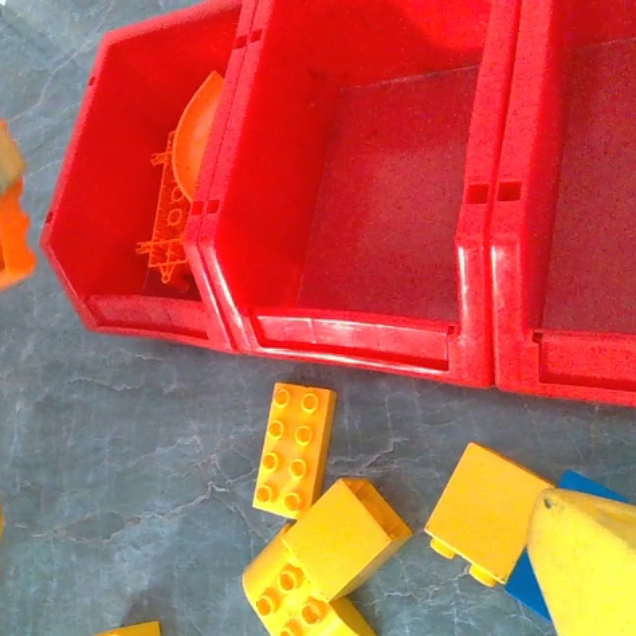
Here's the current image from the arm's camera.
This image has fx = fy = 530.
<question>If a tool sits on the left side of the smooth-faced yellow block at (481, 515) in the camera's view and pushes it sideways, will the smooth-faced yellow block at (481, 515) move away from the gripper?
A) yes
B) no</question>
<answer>A</answer>
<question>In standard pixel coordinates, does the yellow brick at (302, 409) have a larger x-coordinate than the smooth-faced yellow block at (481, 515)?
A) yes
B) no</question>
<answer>B</answer>
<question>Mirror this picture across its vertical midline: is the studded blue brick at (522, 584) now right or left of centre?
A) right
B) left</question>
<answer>B</answer>
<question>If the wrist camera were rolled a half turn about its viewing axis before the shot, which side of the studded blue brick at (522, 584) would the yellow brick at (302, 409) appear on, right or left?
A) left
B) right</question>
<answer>B</answer>
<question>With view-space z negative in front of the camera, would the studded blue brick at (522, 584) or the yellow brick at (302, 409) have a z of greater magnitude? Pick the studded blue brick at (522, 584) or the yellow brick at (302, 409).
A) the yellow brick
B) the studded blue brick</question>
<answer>A</answer>
